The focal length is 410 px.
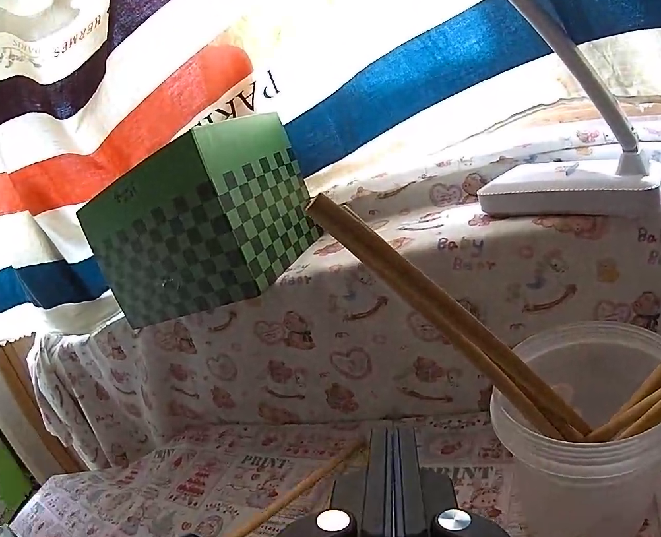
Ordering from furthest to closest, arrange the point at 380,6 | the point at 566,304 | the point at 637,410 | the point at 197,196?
the point at 380,6, the point at 197,196, the point at 566,304, the point at 637,410

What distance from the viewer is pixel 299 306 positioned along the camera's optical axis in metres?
0.315

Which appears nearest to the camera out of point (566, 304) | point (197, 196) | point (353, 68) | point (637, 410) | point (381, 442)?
point (381, 442)

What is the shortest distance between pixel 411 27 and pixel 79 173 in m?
0.372

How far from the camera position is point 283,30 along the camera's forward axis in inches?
14.55

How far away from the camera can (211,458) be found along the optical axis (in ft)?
1.202

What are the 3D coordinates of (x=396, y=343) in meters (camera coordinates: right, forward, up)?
(0.049, 0.298, -0.056)

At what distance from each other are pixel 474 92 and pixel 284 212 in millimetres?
194

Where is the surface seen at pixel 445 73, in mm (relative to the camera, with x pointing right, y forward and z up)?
(93, 316, 174)

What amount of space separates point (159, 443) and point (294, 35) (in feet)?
1.646

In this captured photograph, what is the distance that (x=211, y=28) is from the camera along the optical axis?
1.160 ft

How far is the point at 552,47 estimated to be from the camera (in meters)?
0.203

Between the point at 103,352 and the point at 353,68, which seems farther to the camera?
the point at 103,352

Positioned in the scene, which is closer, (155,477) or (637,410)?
(637,410)

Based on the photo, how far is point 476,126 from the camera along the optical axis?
322 millimetres

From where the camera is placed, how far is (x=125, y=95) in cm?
35.0

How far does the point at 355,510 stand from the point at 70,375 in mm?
587

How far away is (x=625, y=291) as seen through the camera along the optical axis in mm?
216

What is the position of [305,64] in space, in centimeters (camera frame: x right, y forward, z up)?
(-3.1, 37.1, 20.6)

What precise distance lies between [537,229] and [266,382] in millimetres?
265

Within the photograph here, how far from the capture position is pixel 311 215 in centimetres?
13.1

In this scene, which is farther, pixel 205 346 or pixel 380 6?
pixel 205 346

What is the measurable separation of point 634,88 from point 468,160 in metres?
0.171
